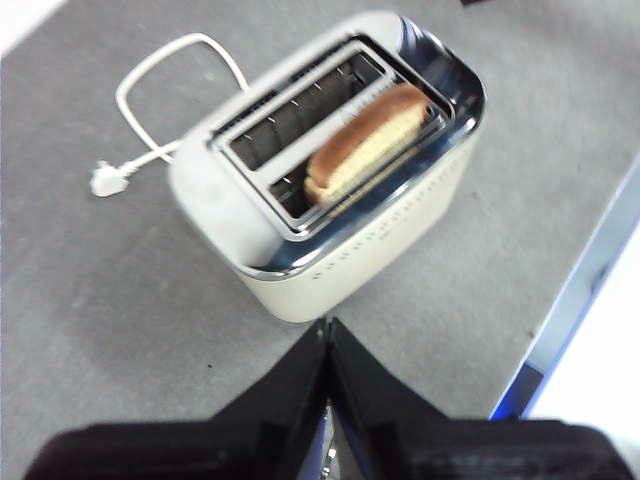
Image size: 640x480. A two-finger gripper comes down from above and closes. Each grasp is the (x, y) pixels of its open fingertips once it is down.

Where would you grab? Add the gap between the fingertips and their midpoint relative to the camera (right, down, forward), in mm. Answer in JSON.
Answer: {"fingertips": [[336, 126], [395, 170]], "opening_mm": 58, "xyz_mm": [28, -68, 332]}

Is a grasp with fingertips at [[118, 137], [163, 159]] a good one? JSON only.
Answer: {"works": false, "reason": "misses"}

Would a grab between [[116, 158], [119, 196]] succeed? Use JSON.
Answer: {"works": true}

